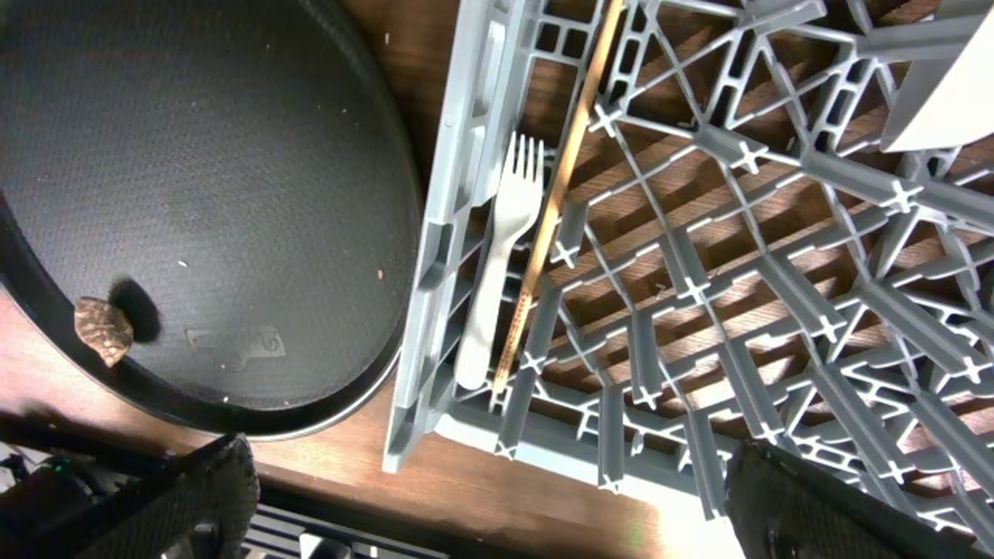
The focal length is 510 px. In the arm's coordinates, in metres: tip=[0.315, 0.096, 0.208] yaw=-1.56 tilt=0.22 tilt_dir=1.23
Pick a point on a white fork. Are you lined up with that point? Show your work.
White fork: pixel (519, 193)
Going straight down, the gripper lands at: (557, 250)
Gap right in the picture ≈ -0.025 m
Gap up in the picture ≈ 0.015 m
Picture right, in the arm's axes = (cos(yaw), sin(yaw)) = (cos(-1.56), sin(-1.56)) = (0.011, -1.000)
Picture up, in the arm's axes = (-sin(yaw), cos(yaw)) = (1.000, 0.011)
Move = gap right * picture right + gap up * picture up = -0.025 * (0.011, -1.000) + 0.015 * (1.000, 0.011) = (0.015, 0.025) m
New position = tip + move = (0.315, 0.096) + (0.015, 0.025) = (0.330, 0.121) m
Length of the move = sqrt(0.015^2 + 0.025^2) = 0.029 m
Lined up (within 0.02 m)? 0.029 >= 0.02, so no
